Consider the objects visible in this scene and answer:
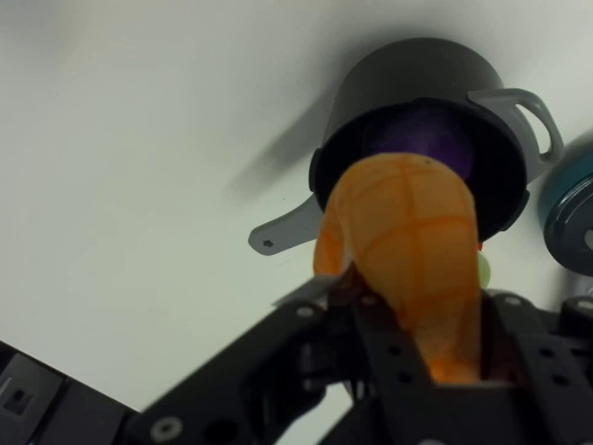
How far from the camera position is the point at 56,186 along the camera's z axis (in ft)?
1.357

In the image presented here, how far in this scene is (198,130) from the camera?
0.352 meters

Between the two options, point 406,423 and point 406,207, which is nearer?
point 406,423

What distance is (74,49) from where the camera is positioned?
12.83 inches

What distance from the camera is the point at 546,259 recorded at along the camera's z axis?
1.262ft

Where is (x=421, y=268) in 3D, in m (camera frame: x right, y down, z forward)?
(0.036, 0.013, 0.130)

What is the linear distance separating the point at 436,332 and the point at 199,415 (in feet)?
0.234

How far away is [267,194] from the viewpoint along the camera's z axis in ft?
1.254

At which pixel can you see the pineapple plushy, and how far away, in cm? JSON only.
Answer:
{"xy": [414, 228], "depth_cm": 13.5}

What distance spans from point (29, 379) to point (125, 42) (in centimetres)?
175.1

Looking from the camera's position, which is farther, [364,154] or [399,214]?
[364,154]

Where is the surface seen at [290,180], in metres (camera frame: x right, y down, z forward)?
(-0.005, -0.034, 0.370)

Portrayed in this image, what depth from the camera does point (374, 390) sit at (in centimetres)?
8.9

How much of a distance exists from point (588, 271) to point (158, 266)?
38.4 centimetres

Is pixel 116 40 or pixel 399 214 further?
pixel 116 40

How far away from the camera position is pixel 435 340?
0.418ft

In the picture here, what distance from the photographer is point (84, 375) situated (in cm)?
63.5

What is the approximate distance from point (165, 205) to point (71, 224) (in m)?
0.105
